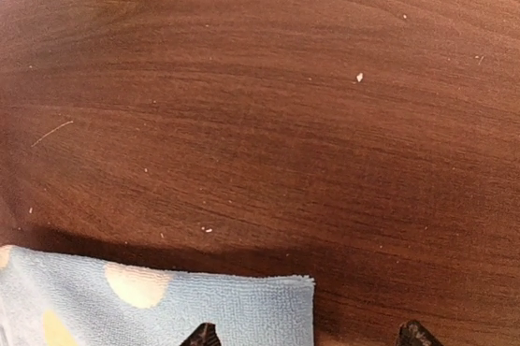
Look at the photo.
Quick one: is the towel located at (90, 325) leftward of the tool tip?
yes
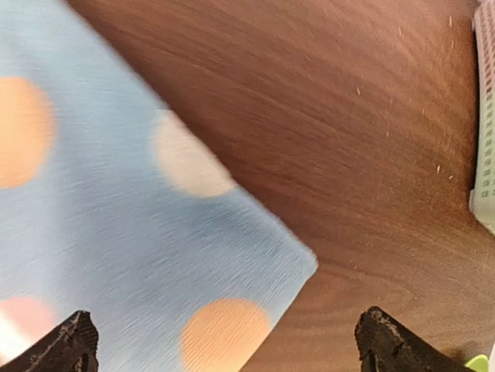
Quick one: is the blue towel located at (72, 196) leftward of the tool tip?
yes
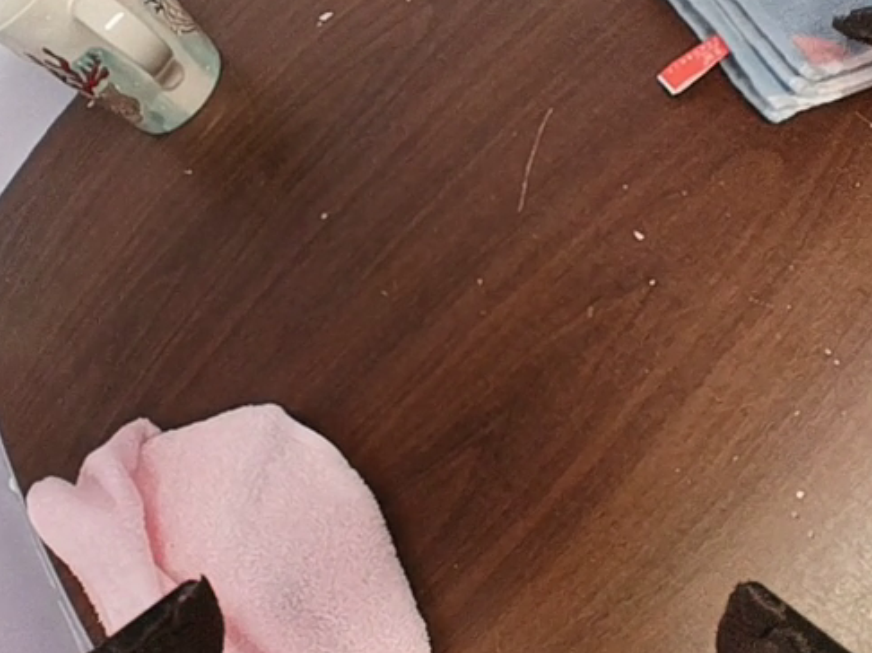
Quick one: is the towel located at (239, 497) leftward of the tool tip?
yes
